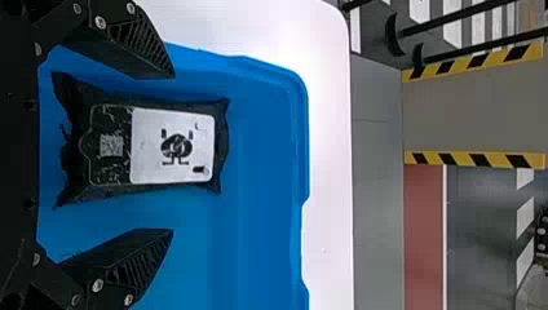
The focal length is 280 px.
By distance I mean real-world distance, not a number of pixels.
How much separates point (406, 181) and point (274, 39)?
2.272m

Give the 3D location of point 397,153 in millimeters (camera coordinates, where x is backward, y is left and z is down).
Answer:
(-2143, -946, -7)

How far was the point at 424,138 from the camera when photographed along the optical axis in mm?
2052

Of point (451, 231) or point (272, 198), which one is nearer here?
point (272, 198)

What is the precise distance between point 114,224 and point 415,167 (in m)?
2.569

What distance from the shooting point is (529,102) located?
5.273ft

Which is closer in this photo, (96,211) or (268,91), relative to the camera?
(96,211)

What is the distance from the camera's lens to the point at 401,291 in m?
2.214

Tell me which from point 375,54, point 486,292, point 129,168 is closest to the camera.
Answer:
point 129,168

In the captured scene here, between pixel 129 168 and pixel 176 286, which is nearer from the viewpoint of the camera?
pixel 129 168

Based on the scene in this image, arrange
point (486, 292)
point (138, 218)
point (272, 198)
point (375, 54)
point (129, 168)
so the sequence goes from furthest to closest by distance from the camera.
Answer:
point (486, 292), point (375, 54), point (272, 198), point (138, 218), point (129, 168)

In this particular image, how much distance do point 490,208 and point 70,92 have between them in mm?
5087

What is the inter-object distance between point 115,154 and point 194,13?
16.1 cm

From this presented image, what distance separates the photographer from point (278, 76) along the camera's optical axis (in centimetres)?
24.4

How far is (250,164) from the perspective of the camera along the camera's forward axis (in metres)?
0.290

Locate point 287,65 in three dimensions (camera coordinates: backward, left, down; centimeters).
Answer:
(-34.9, -1.7, -11.1)

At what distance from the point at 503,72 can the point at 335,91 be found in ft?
6.185

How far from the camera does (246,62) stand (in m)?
0.218

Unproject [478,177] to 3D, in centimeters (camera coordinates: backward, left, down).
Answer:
(-359.8, -265.6, 30.8)

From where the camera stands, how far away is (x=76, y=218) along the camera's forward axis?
0.205 meters

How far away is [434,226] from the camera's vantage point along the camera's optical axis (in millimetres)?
2688

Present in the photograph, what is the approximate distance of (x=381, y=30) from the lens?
2007 mm

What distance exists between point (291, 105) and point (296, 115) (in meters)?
0.011
